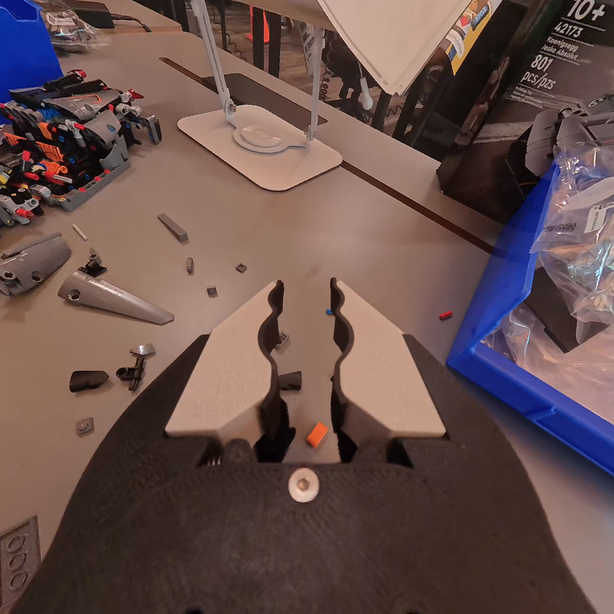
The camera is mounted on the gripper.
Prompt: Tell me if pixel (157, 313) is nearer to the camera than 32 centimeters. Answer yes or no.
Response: Yes

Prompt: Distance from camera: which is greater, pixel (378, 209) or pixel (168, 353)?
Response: Pixel (378, 209)

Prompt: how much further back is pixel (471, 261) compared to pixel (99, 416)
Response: Roughly 15.1 centimeters

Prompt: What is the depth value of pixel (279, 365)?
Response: Roughly 21.0 centimeters

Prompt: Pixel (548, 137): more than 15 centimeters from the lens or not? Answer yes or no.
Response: Yes

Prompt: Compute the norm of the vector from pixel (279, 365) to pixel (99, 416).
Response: Roughly 12.4 centimeters

